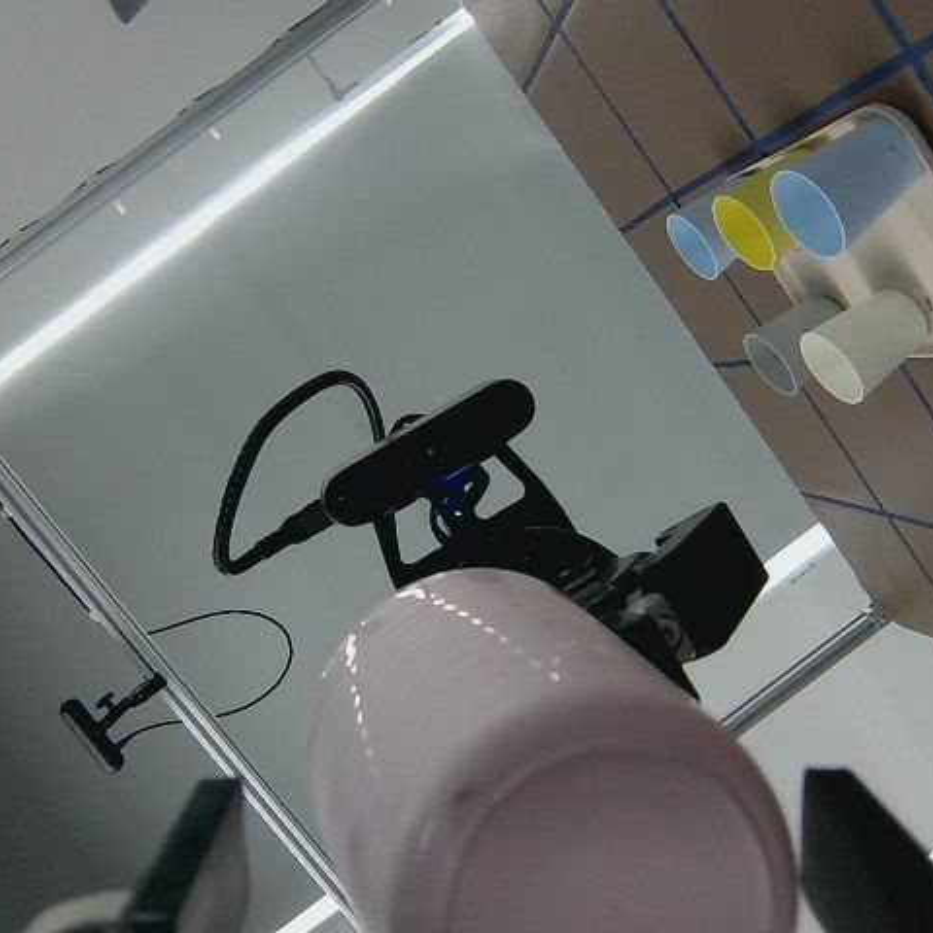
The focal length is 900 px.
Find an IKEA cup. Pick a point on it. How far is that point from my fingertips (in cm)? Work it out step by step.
Where the fingertips would meet: at (517, 792), depth ≈ 16.0 cm
IKEA cup: at (829, 199), depth ≈ 62.7 cm
Ahead = object depth - fingertip depth = 62.7 - 16.0 = 46.7 cm
Right of the fingertips ≈ 25.0 cm
Down from the fingertips ≈ -24.3 cm
Distance = √(ahead² + right² + down²) = √(46.7² + 25.0² + (-24.3)²) = 58.3 cm
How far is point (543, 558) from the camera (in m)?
0.305
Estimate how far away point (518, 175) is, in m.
2.405
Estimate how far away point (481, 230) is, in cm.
241.2
